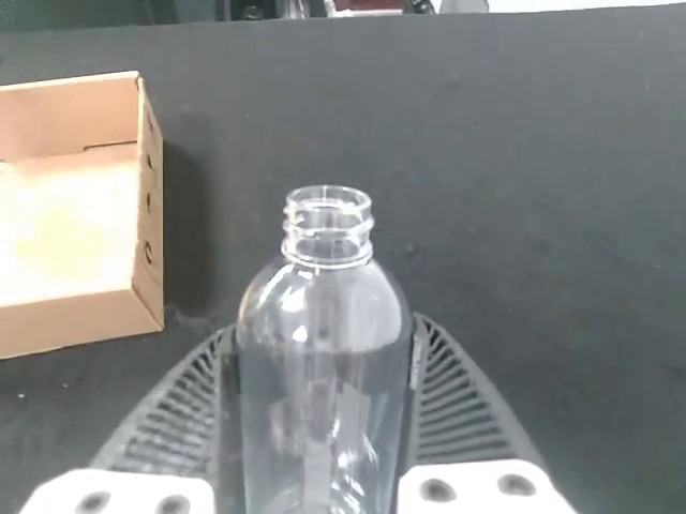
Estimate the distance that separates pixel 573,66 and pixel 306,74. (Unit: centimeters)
19.2 cm
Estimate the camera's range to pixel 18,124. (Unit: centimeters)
30.1 cm
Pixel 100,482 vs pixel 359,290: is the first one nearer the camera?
yep
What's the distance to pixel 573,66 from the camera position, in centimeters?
35.0 cm
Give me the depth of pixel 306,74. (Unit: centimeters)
35.0 cm
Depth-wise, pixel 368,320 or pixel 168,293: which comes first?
pixel 368,320
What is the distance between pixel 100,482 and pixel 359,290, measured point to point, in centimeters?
5.8 cm
